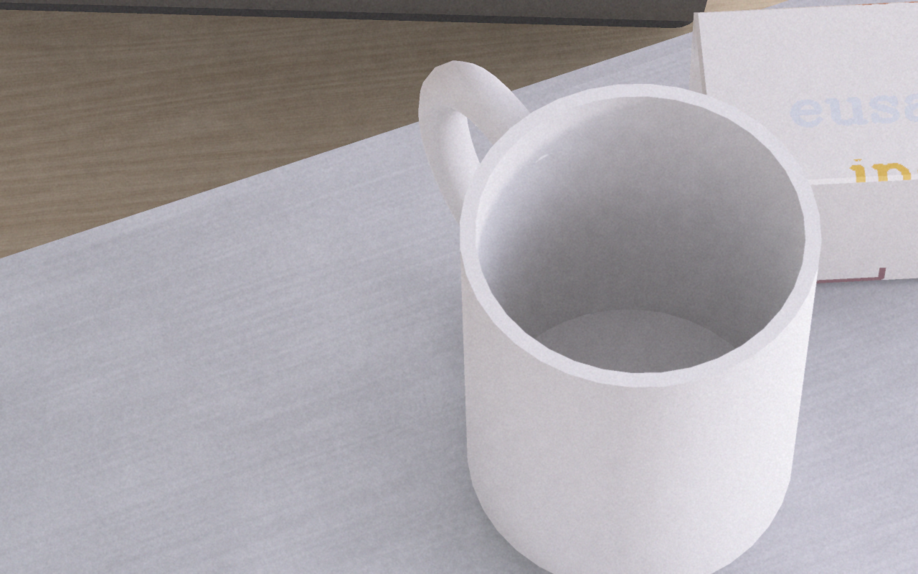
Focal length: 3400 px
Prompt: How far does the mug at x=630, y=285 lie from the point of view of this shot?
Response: 71.6 cm

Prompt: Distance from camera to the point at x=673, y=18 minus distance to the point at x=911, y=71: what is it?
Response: 34.8 cm

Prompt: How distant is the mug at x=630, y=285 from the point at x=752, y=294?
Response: 3.2 cm

